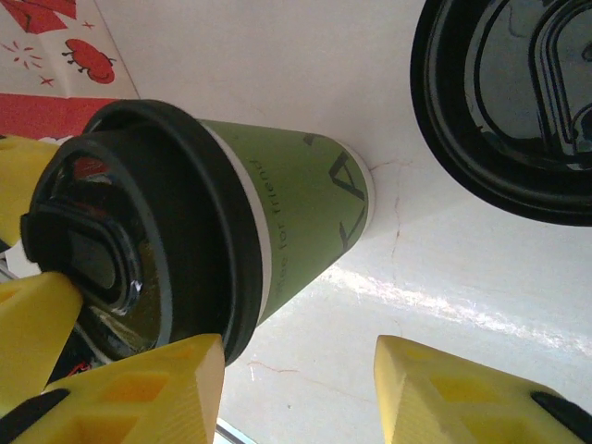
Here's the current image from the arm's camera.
**Question:** The loose black lid at [518, 102] closer than 10 inches to the lens?
Options: Yes | No
**Answer:** Yes

**Question:** How much is the distance from pixel [352, 323] to the loose black lid at [518, 102]?
Options: 10 inches | 5 inches
**Answer:** 5 inches

**Question:** camera to pixel [43, 239] distance pls
Use inches. Roughly is fine.
**Answer:** 5 inches

**Question:** Checking: how far is pixel [550, 93] from my camera right now?
Options: 3 inches | 2 inches | 4 inches | 7 inches
**Answer:** 4 inches

**Question:** At what distance from the camera does pixel [352, 323] appear?
Options: 8 inches | 15 inches
**Answer:** 8 inches

**Question:** Is pixel [369, 33] or pixel [565, 284] the nearer one?
Options: pixel [369, 33] | pixel [565, 284]
**Answer:** pixel [565, 284]

**Question:** Please report the distance between the lens and pixel [289, 246].
Options: 9 inches | 6 inches | 3 inches | 4 inches
**Answer:** 4 inches

**Question:** Distance of pixel [127, 154] from the lens?
Options: 7 inches | 4 inches
**Answer:** 4 inches

